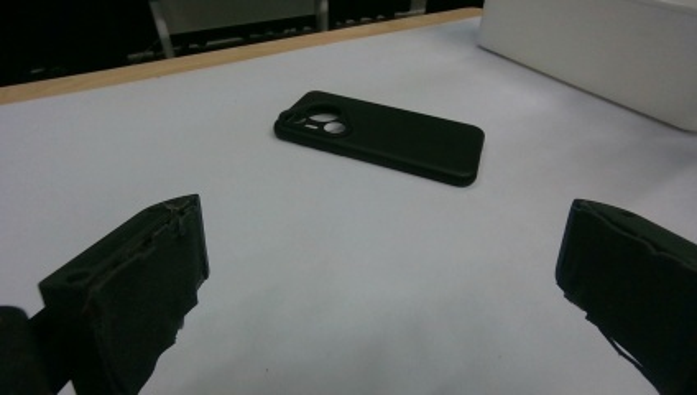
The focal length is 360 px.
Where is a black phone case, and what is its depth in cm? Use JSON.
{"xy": [426, 145], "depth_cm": 27.4}
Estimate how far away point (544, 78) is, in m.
0.402
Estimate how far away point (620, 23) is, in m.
0.328
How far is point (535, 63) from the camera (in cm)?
40.8
